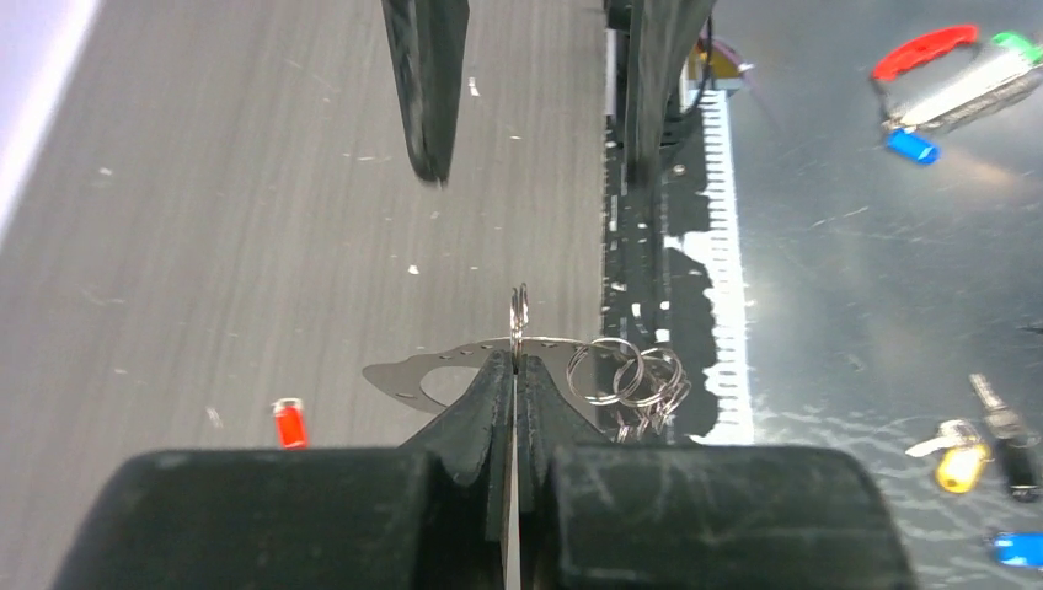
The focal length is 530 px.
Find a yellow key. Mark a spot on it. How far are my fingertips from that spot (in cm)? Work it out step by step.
Where the fingertips would meet: at (512, 362), depth ~ 14.9 cm
Yellow key: at (957, 473), depth ~ 41.9 cm
Forward = object depth - fingertip depth = 41.9 - 14.9 = 27.0 cm
Right of the fingertips ~ 35.1 cm
Down from the fingertips ~ 12.2 cm
Total distance = sqrt(forward**2 + right**2 + down**2) = sqrt(27.0**2 + 35.1**2 + 12.2**2) = 45.9 cm
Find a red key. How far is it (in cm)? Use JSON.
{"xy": [288, 408], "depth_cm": 50.9}
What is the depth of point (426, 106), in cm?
11.3
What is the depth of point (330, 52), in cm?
65.9
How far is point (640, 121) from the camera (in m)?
0.109
